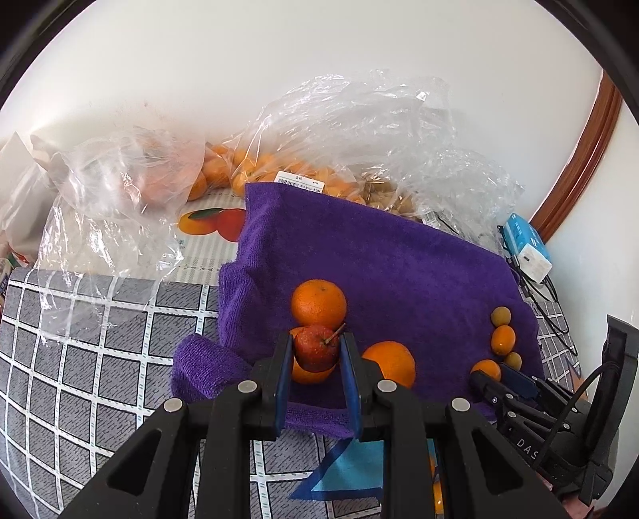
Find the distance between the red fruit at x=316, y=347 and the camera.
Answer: 11cm
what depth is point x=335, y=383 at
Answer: 16cm
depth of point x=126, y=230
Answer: 16cm
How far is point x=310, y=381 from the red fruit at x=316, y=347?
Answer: 5cm
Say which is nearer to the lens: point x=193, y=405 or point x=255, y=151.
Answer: point x=193, y=405
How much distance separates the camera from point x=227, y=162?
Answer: 26cm
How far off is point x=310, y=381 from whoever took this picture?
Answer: 15cm
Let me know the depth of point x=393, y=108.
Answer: 25cm
